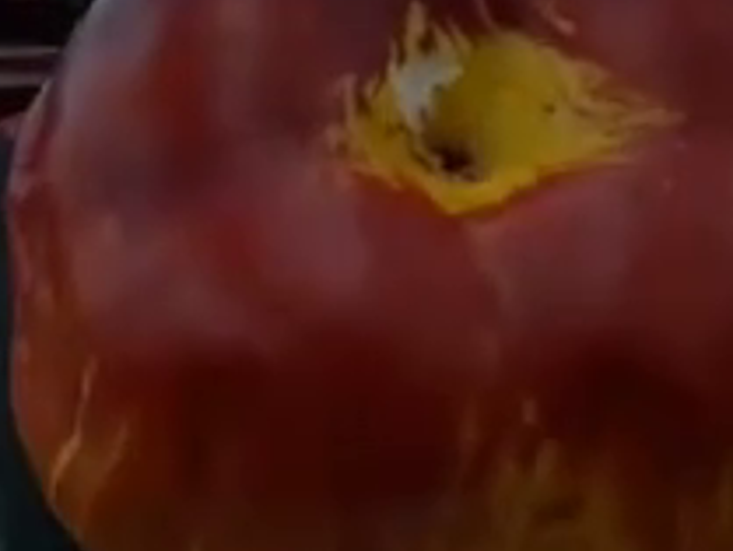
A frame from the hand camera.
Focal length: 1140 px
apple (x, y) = (426, 264)
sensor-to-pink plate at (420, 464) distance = no pink plate in view
